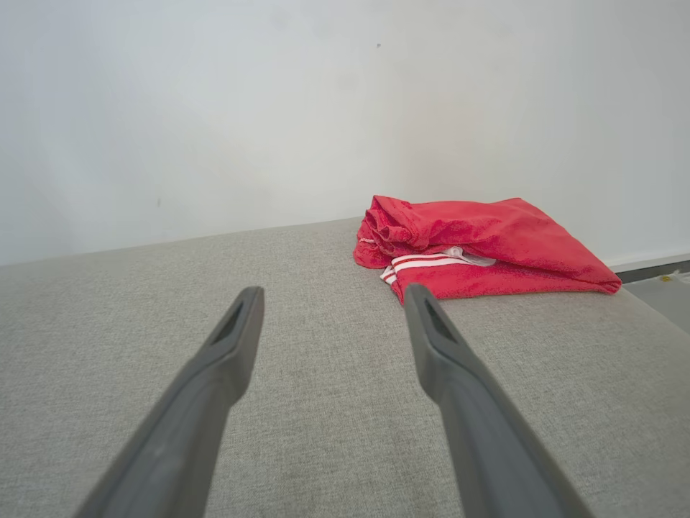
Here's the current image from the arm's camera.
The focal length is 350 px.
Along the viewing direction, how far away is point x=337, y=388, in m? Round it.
Approximately 0.21 m

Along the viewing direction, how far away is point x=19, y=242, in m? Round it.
Approximately 0.57 m

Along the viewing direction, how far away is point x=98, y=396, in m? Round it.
Approximately 0.21 m

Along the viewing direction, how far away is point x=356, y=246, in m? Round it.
Approximately 0.37 m

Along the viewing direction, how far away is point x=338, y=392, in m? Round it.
Approximately 0.21 m

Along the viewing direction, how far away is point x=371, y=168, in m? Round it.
Approximately 0.62 m

